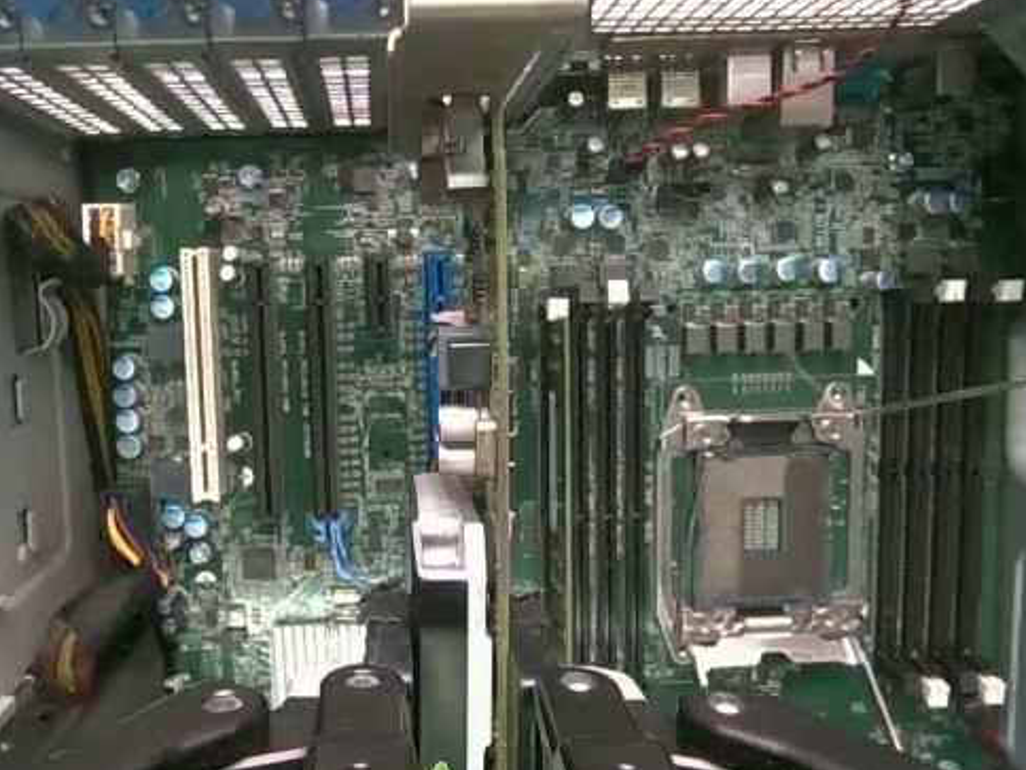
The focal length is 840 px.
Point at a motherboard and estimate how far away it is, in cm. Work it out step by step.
Pixel: (755, 283)
Endpoints: (115, 379), (998, 429)
Size in pixels = √((998 − 115)² + (429 − 379)²) = 884 px
True size ≈ 31.8 cm
Distance = focal length × true size ÷ size in pixels = 840 × 31.8 ÷ 884 = 30.2 cm
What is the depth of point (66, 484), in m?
0.269
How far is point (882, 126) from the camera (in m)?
0.294
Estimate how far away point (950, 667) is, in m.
0.301
